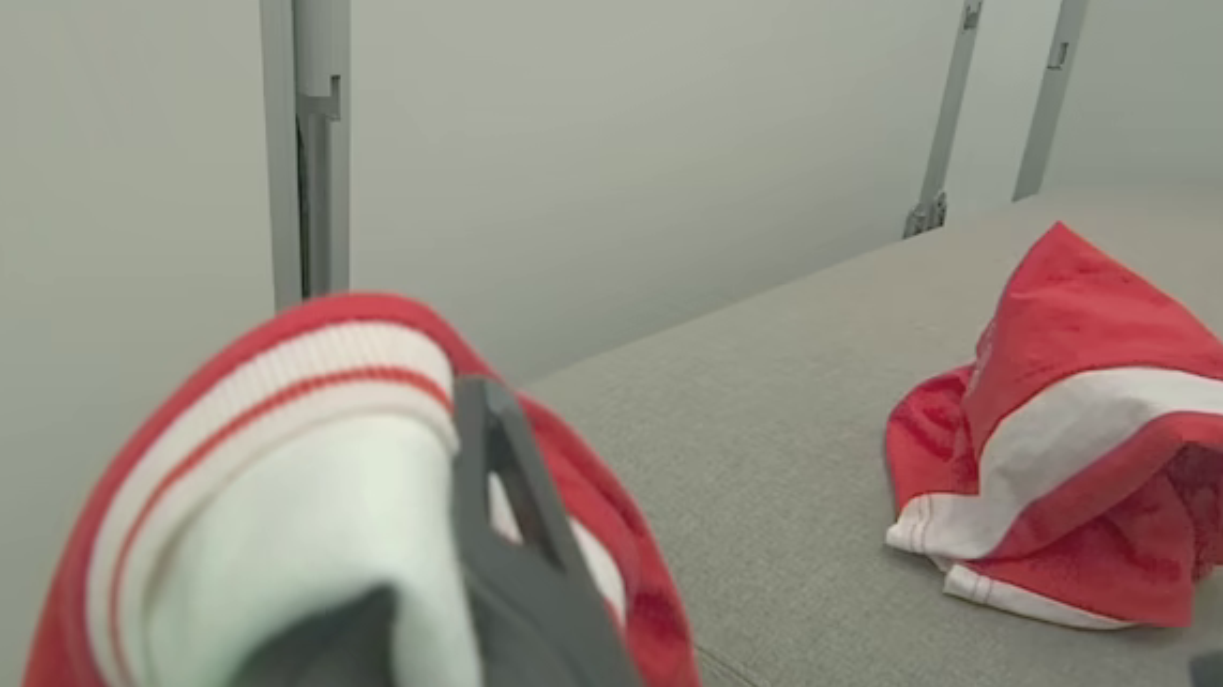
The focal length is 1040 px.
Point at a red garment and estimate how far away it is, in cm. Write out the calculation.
Location: (1106, 459)
Edges: (978, 601), (1207, 332)
Apparent span = √((1207 − 978)² + (601 − 332)²) = 353 px
True span ≈ 14.3 cm
Depth = focal length × true span ÷ apparent span = 1040 × 14.3 ÷ 353 = 42.1 cm
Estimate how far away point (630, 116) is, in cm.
102.2
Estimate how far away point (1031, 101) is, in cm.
145.0
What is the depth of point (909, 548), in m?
0.46
